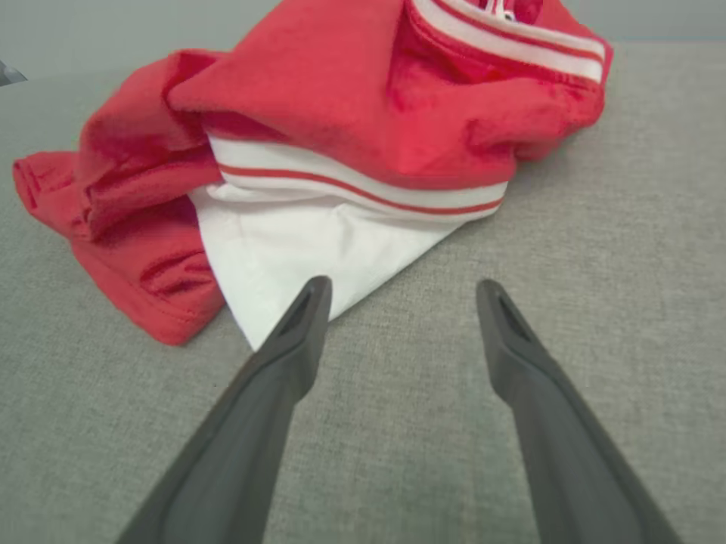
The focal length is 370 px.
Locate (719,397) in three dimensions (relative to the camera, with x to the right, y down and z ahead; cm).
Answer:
(12.3, 4.4, 11.1)

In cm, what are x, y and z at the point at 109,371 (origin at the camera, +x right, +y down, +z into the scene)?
(-11.4, 4.5, 17.8)

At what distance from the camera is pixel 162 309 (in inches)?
6.64

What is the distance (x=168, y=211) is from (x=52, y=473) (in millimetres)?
119

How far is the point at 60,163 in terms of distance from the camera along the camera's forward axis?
0.675 ft

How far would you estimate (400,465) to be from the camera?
0.420ft

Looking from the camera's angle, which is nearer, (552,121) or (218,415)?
(218,415)

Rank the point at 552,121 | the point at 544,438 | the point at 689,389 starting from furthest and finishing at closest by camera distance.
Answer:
the point at 552,121 > the point at 689,389 > the point at 544,438

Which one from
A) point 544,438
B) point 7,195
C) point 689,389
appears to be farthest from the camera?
point 7,195

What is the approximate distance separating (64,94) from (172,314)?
364 mm

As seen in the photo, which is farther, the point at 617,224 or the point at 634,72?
the point at 634,72

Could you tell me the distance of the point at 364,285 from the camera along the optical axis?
6.14 inches

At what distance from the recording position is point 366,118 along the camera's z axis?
0.437 feet

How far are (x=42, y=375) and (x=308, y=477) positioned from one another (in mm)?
144

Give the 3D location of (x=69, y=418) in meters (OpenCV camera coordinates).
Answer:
(-0.128, 0.064, 0.172)

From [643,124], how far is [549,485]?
20.9 cm

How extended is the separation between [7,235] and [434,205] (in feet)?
0.913

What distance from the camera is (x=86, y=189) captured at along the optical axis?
15.8 centimetres

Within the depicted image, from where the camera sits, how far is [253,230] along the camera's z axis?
16.4cm

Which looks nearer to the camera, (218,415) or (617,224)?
(218,415)

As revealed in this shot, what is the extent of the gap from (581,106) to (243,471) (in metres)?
0.177

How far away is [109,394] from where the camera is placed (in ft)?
0.564

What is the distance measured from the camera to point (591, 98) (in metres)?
0.149
